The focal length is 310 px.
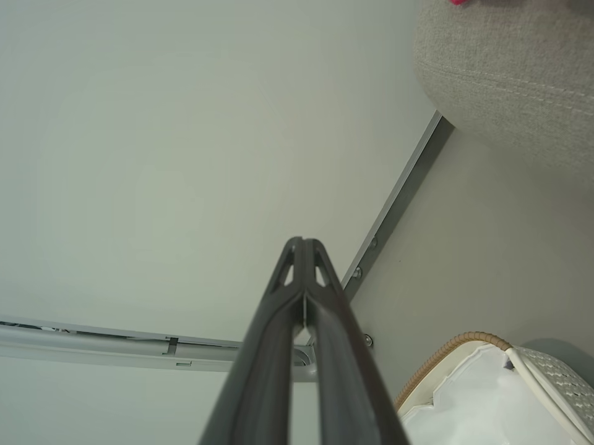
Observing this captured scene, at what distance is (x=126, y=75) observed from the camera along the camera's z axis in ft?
1.695

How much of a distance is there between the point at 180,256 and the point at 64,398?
36.3cm

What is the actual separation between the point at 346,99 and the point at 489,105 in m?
0.399

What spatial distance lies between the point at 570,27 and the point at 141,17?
0.566m

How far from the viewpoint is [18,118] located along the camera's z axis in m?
0.513

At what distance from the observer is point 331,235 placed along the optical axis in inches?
30.24

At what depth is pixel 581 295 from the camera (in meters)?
0.400

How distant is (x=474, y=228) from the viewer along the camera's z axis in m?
0.582

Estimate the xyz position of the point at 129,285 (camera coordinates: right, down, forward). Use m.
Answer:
(-0.415, 0.157, 0.741)

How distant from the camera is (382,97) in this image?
0.609 metres

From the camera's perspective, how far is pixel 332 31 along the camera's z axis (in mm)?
535

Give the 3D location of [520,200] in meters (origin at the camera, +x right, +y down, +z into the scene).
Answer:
(0.380, -0.037, 0.510)

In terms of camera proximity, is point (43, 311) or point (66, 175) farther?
point (43, 311)

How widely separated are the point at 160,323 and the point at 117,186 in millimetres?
412

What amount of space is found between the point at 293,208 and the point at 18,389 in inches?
26.62

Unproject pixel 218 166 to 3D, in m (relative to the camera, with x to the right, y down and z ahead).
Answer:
(-0.163, -0.117, 0.630)

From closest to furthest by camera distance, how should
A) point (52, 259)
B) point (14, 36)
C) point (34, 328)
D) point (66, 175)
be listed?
point (14, 36) < point (66, 175) < point (52, 259) < point (34, 328)

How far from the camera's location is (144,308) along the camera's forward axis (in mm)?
787

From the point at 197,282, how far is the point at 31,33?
58.5cm

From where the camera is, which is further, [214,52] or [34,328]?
[34,328]

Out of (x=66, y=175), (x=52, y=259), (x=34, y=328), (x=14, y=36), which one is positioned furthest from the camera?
(x=34, y=328)

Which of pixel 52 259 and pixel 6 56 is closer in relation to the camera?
pixel 6 56

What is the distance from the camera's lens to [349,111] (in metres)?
0.613
